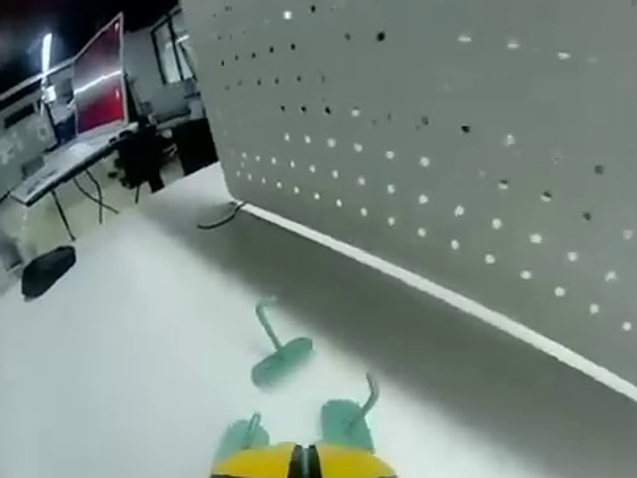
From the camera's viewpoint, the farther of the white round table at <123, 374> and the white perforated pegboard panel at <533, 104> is the white round table.
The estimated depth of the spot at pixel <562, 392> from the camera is 152 millimeters.
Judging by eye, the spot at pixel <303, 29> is 203 millimeters from the camera.
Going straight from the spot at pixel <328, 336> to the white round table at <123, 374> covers 160 millimeters.
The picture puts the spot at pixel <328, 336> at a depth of 220 millimeters.
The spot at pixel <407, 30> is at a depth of 156 millimeters.
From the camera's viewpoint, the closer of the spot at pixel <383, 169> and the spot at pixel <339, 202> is the spot at pixel <383, 169>.
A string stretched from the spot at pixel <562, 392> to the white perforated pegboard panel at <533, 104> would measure 167 millimeters.
